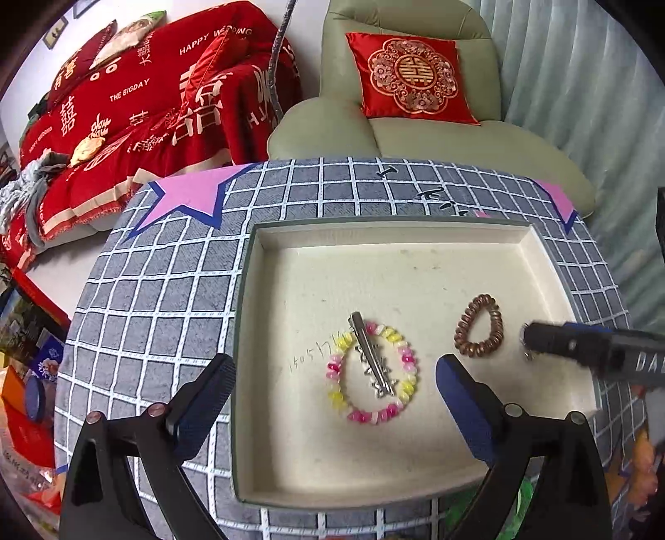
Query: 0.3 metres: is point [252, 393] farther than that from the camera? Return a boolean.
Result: False
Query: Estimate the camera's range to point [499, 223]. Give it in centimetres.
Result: 21.6 centimetres
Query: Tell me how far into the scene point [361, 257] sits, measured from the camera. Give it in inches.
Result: 8.9 inches
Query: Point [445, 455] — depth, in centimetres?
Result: 13.7 centimetres
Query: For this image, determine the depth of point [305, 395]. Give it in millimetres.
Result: 164 millimetres
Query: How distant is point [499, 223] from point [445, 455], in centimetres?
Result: 21.6 centimetres
